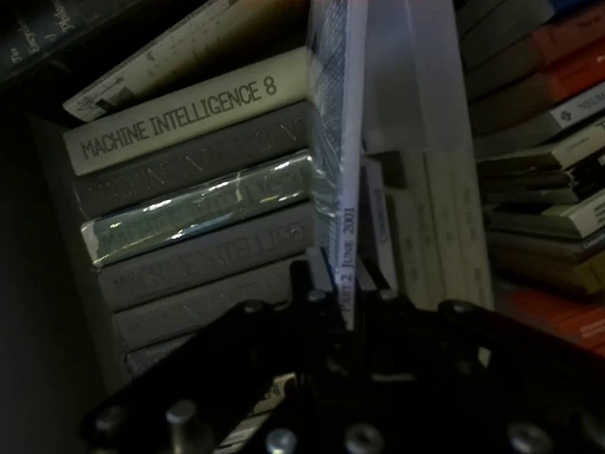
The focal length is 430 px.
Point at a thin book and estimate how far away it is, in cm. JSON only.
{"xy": [353, 157], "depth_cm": 12.9}
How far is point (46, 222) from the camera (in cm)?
51.5
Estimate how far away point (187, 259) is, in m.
0.381
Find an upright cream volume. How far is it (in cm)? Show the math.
Position in the image: (185, 119)
Edges: (182, 89), (198, 135)
Size in the image = √((198 - 182)² + (135 - 89)²) = 49 px
Actual size ≈ 4.1 cm
Distance = focal length × actual size / size in the image = 430 × 4.1 / 49 = 36.0 cm
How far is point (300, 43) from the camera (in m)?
0.492
